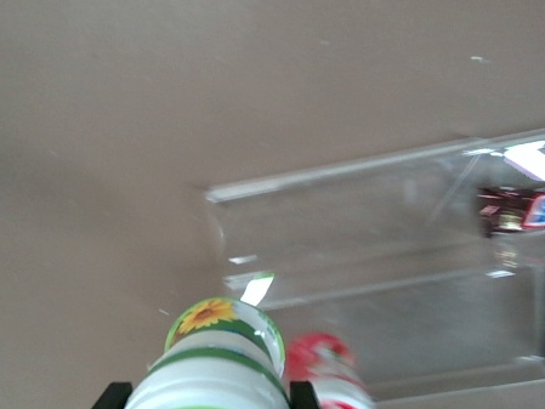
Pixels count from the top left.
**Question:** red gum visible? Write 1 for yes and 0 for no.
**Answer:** 1

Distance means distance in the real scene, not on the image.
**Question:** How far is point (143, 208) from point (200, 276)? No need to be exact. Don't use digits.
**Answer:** Eighty-one millimetres

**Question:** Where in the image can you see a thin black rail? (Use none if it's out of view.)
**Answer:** none

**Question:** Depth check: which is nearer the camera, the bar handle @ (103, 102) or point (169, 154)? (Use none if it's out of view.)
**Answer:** none

